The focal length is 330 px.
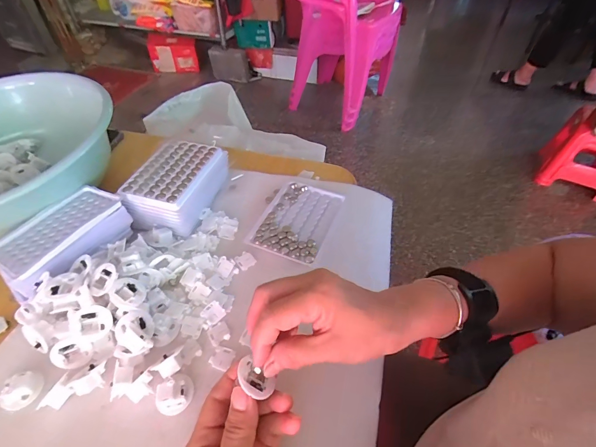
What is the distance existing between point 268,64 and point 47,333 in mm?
2461

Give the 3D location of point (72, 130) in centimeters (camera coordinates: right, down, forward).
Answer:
(-37.7, -15.6, 54.3)

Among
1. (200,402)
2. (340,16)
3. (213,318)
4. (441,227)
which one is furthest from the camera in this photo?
(340,16)

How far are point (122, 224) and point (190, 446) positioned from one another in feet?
0.845

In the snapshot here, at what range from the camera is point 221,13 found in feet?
7.316

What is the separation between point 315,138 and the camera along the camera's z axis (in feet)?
6.119

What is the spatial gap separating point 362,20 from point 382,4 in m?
0.189

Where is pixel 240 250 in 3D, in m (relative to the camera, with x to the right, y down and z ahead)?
(-0.070, 0.033, 0.397)

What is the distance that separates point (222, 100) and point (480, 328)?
77.3 centimetres

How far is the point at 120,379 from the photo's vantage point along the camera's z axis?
11.19 inches

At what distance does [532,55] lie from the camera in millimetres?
2184

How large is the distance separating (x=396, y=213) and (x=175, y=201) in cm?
122.4

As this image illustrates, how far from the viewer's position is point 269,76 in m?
2.465

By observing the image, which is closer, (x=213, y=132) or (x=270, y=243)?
(x=270, y=243)

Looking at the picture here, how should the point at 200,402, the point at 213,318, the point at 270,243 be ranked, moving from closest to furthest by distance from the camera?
the point at 200,402, the point at 213,318, the point at 270,243

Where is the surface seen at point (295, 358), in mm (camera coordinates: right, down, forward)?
(-2, 98, 235)

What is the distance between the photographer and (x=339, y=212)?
446mm

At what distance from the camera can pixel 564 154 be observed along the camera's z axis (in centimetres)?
147.1

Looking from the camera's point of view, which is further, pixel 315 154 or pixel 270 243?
pixel 315 154

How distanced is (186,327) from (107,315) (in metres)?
0.074

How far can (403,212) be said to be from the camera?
1.460 m

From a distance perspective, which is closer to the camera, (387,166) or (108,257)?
(108,257)

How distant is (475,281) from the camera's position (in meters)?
0.297
